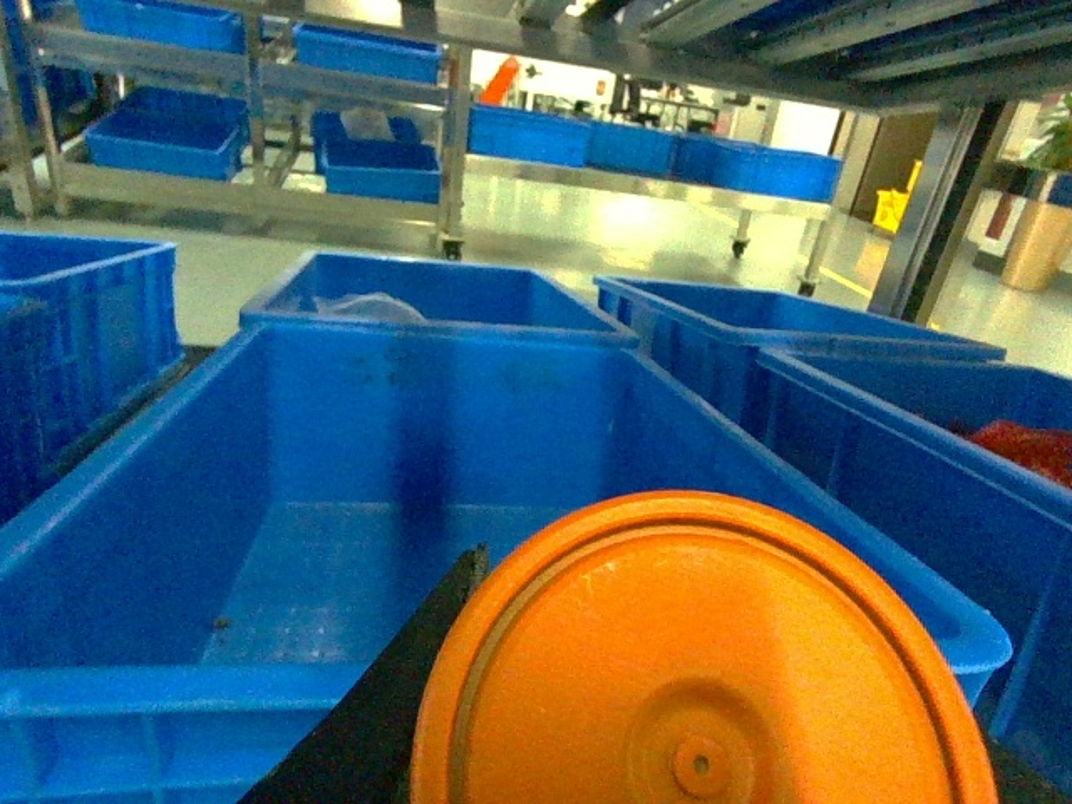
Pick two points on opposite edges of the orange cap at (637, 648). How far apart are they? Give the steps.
Physical size ≈ 4.6 cm
Endpoints: (444, 648), (935, 648)
Apparent size = 935 - 444 = 491 px
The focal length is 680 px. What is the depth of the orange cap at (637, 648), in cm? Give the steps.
Distance = focal length × physical size / apparent size = 680 × 4.6 / 491 = 6.4 cm
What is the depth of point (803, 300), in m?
1.074
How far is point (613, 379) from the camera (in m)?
0.595
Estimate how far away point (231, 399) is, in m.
0.442
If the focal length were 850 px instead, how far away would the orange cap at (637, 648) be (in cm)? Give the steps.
Distance = focal length × physical size / apparent size = 850 × 4.6 / 491 = 8.0 cm
